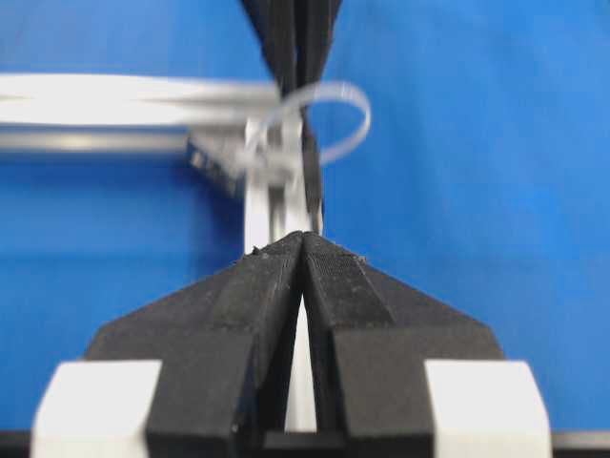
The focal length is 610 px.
When the surface at (465, 90) and the surface at (579, 310) are compared by camera distance, the farther is the surface at (465, 90).
From where the picture was taken, the surface at (138, 281) is about 280 mm away.
From the viewpoint of this photo, the surface at (306, 111) is 270 mm away.
In this photo, of the surface at (316, 61) and the surface at (154, 190), the one closer to the camera is the surface at (316, 61).
